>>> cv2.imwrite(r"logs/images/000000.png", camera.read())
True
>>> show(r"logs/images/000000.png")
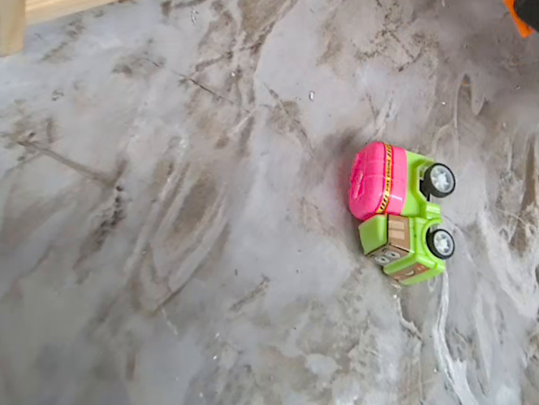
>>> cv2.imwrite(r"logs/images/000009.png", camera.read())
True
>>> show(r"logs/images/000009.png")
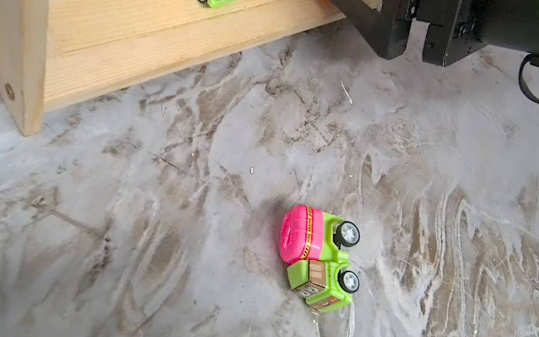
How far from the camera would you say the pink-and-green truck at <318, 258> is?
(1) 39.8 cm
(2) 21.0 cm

(2) 21.0 cm

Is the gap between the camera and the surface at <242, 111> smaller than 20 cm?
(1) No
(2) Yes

(1) No

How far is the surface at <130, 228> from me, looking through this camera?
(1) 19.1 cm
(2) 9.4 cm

(1) 19.1 cm

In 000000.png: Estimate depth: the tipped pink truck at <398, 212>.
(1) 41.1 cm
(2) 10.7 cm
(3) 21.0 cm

(3) 21.0 cm

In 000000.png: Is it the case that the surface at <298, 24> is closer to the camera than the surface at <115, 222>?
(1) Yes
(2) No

(2) No

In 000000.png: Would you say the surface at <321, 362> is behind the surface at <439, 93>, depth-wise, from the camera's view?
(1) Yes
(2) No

(2) No

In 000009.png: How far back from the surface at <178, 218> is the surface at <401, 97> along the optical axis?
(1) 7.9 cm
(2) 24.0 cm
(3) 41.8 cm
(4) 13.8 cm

(4) 13.8 cm

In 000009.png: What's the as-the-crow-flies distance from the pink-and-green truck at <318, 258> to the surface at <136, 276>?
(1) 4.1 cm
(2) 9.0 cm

(2) 9.0 cm

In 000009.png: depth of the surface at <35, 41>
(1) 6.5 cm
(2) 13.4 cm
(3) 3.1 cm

(2) 13.4 cm

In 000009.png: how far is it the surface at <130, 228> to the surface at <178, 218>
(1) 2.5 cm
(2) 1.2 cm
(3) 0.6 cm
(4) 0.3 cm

(1) 2.5 cm

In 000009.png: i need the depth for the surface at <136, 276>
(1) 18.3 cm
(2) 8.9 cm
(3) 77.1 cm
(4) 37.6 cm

(1) 18.3 cm

